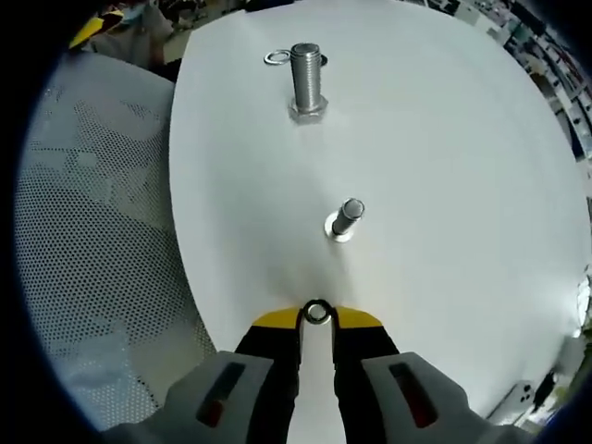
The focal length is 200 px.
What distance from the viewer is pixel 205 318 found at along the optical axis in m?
0.124

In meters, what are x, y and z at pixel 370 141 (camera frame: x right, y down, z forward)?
(0.048, -0.065, 0.142)

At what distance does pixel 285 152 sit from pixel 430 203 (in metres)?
0.120

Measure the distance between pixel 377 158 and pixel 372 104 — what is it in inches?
2.34

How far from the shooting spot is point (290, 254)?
13.0cm

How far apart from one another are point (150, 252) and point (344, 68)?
10.44 inches

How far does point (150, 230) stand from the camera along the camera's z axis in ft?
0.462

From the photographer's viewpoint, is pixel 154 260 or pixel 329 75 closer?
pixel 154 260

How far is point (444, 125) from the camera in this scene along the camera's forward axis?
14.3cm

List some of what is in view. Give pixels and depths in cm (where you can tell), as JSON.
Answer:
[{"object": "small washer", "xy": [316, 313], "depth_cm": 12.0}, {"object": "loose ring", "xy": [277, 58]}]

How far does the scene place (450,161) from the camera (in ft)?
0.449

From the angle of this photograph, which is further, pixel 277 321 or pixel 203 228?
pixel 203 228

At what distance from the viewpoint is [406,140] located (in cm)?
14.1

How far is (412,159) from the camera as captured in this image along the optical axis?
0.138m

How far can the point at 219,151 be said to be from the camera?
0.481 ft

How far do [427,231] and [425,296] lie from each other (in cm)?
4.9

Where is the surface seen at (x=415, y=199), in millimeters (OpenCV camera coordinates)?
(79, -18, 133)
